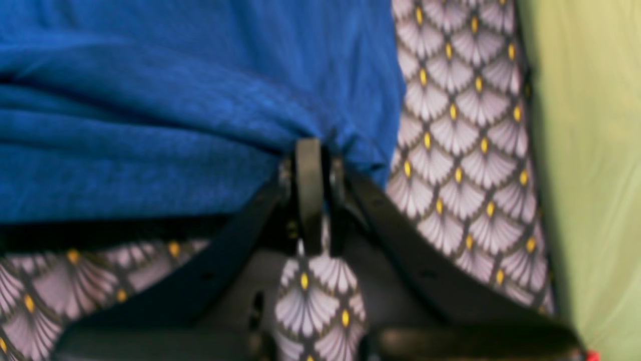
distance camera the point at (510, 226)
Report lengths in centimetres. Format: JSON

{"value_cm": 16.4}

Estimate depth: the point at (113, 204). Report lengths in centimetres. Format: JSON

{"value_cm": 10.6}

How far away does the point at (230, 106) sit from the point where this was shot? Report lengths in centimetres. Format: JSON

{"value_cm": 11.4}

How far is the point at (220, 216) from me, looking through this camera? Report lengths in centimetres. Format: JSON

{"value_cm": 11.7}

